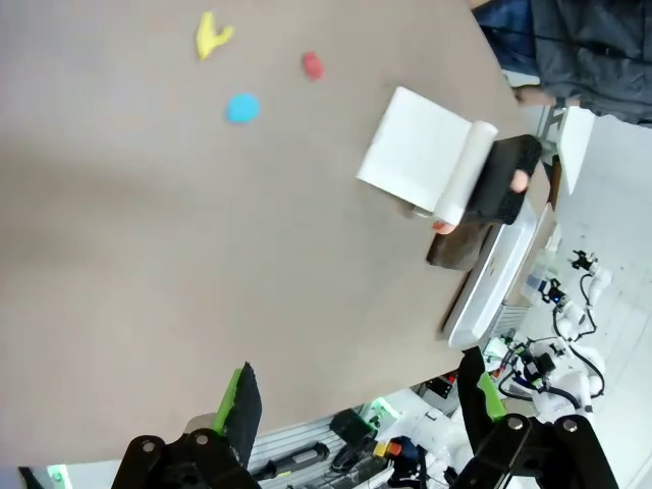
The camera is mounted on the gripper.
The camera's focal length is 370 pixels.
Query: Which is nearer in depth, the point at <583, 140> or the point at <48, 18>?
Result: The point at <48, 18>.
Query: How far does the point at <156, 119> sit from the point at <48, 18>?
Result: 3.9 in.
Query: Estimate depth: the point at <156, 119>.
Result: 8.2 in.
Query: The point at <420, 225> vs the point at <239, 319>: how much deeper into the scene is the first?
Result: 6.1 in.
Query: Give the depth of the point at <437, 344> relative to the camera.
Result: 29.2 in.
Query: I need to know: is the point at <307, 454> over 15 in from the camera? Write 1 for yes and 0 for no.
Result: 1
